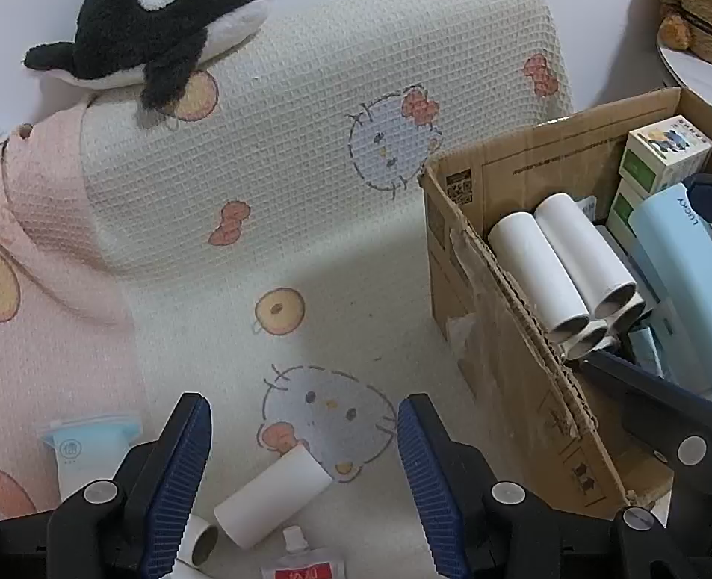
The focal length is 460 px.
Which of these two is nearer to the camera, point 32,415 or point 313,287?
point 32,415

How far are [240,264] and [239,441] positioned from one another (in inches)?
7.59

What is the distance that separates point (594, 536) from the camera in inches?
2.67

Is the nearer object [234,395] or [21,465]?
[21,465]

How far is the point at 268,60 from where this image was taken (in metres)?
0.36

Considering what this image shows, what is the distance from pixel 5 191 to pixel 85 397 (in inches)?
8.56

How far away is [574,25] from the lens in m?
0.61

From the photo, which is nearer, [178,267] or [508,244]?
[508,244]

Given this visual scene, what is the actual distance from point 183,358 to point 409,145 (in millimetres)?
333

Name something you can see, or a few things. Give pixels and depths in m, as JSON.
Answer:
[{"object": "plush orca", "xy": [164, 7], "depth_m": 0.285}, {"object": "loose paper tube", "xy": [272, 494], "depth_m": 0.351}]

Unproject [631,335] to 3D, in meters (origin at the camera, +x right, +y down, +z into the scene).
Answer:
(0.225, 0.037, 0.325)

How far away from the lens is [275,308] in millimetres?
488

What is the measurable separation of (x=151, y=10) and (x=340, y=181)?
25.9 centimetres

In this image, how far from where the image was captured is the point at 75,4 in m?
0.32

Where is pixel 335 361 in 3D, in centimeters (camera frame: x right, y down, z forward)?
(-1.9, 7.0, 44.1)

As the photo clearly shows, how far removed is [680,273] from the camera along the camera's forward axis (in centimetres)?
28.0

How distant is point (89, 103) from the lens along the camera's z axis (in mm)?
356

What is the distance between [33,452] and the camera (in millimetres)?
311
